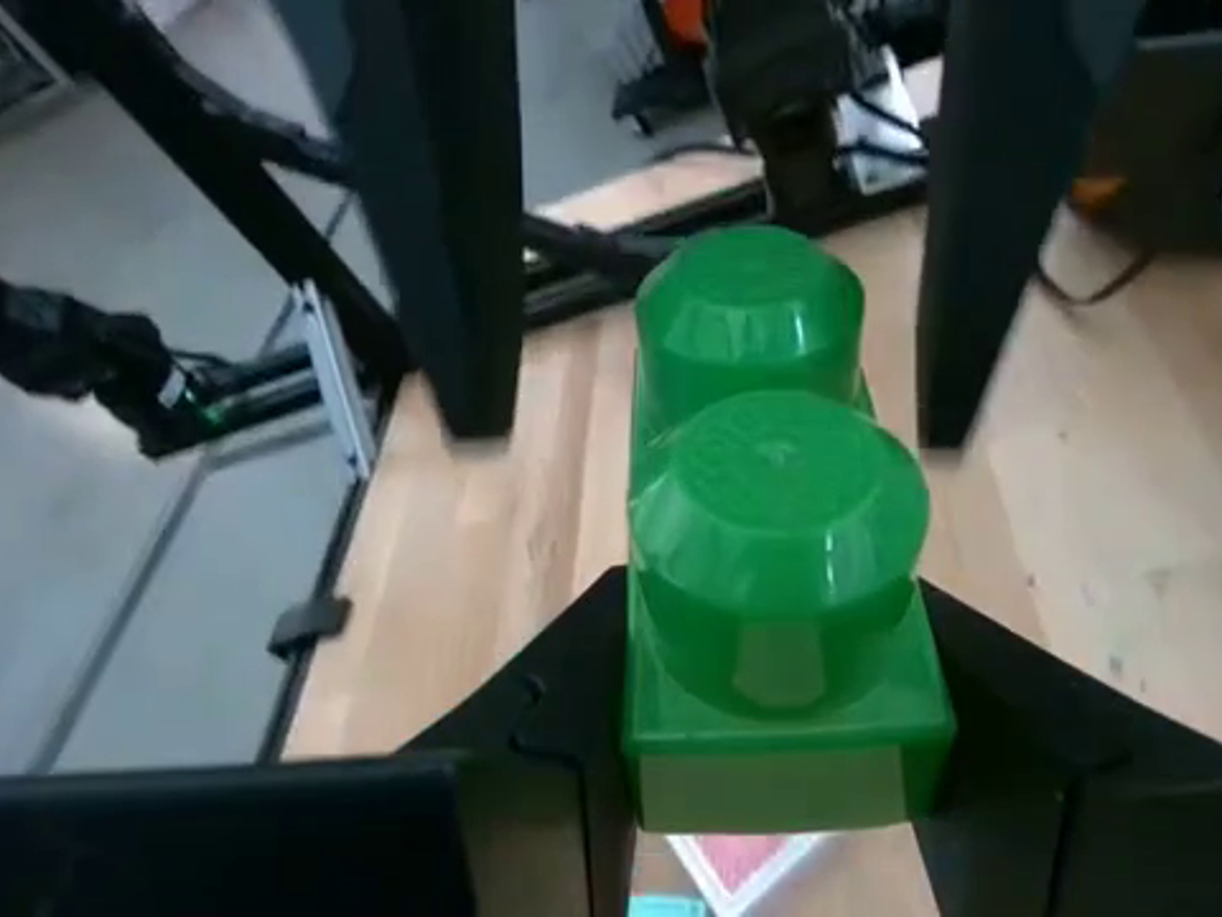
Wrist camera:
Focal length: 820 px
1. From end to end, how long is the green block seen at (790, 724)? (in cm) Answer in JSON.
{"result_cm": 6.4}
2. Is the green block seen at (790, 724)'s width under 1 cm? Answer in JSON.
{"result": false}
